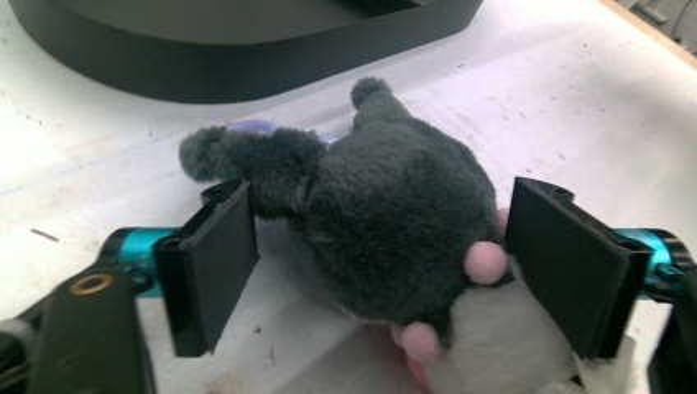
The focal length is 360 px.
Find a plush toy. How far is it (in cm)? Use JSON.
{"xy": [387, 230], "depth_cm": 9.9}
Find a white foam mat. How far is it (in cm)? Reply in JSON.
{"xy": [101, 156], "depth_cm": 12.4}
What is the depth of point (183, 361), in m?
0.097
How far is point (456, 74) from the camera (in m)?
0.232
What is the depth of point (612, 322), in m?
0.064
